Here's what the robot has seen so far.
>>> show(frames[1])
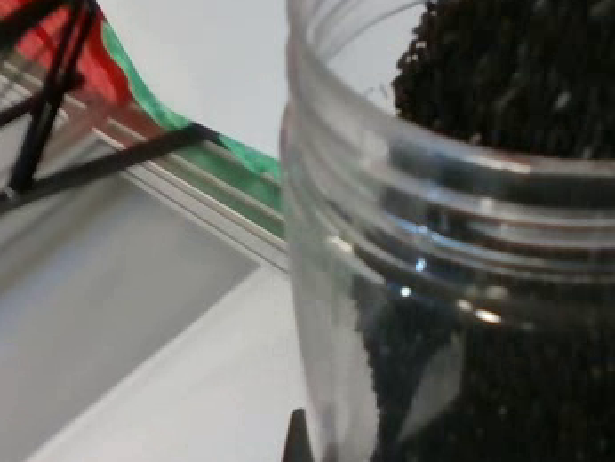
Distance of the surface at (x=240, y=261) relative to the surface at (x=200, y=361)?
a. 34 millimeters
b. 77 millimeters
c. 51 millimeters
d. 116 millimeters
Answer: d
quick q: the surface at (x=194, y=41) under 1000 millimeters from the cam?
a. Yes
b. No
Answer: a
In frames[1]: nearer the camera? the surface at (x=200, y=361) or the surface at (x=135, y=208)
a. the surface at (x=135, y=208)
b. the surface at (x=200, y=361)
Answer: b
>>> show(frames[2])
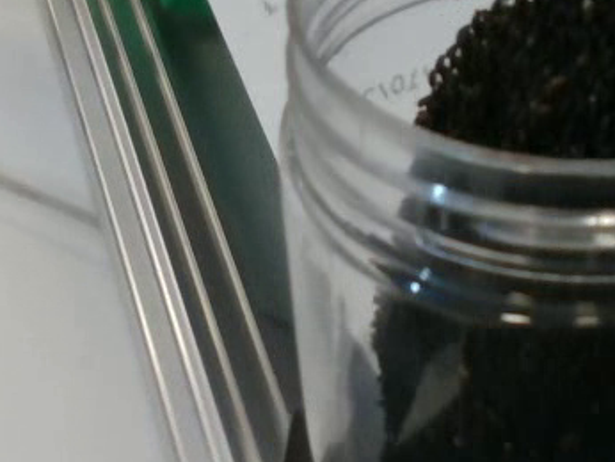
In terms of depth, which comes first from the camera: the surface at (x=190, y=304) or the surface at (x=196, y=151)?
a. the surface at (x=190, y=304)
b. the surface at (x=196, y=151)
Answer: a
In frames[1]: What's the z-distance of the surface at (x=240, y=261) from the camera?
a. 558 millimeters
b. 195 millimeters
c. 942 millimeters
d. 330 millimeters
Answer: c
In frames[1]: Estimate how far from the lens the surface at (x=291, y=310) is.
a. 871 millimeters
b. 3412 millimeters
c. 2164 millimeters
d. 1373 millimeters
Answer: a
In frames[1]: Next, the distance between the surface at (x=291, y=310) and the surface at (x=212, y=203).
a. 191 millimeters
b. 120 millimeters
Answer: b
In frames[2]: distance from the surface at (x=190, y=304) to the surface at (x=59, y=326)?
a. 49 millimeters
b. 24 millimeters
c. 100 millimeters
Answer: c
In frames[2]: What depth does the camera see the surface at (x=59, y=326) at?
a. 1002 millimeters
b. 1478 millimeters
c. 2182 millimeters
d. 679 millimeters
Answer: d
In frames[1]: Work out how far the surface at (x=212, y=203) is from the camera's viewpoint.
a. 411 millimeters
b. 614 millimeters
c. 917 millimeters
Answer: c
